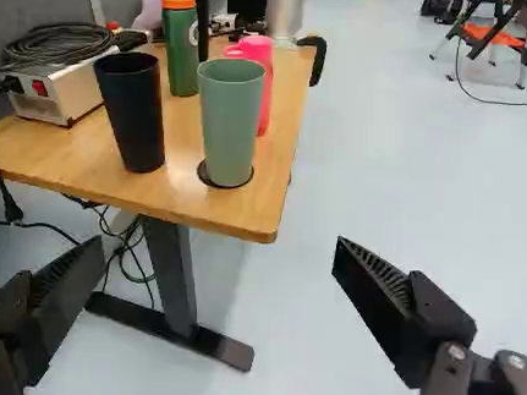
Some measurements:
### If y counts upward from the bottom of the image, does min(y of the black cup seen at <132, 110>, y of the orange lid) equal the y of the black cup seen at <132, 110>?
1) yes
2) no
1

### If the image is revealed gradually from the bottom up, which of the orange lid or the black cup seen at <132, 110> appears last?
1) the orange lid
2) the black cup
1

### Towing the orange lid and the black cup seen at <132, 110> away from the lens together, is the orange lid the trailing one?
1) no
2) yes
1

### Which direction, left or right in the image, do you nudge the green cup seen at <231, 120> to move it farther from the black cup seen at <132, 110>?
1) right
2) left
1

### Cutting a strip off one side of this photo to lose the green cup seen at <231, 120> but keep the black cup seen at <132, 110>, which side should I cut, left or right?
1) right
2) left
1

